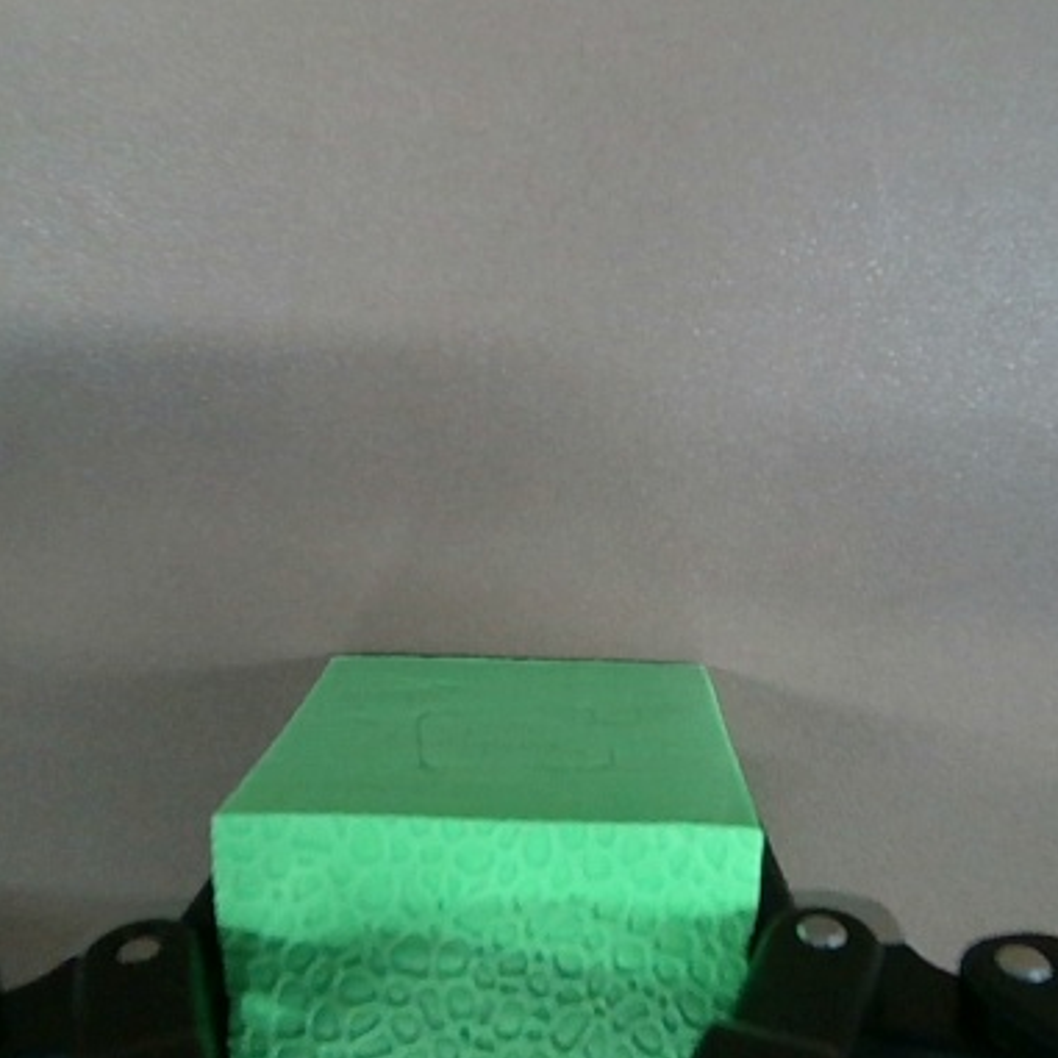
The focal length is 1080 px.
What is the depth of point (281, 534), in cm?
17.3
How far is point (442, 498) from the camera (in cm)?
17.3
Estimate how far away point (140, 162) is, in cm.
16.9
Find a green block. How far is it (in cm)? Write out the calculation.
Location: (490, 865)
Opposite edges: (215, 878), (756, 878)
Size in pixels = 756 - 215 = 541 px
Actual size: about 5.7 cm
Depth = focal length * actual size / size in pixels = 1080 * 5.7 / 541 = 11.4 cm
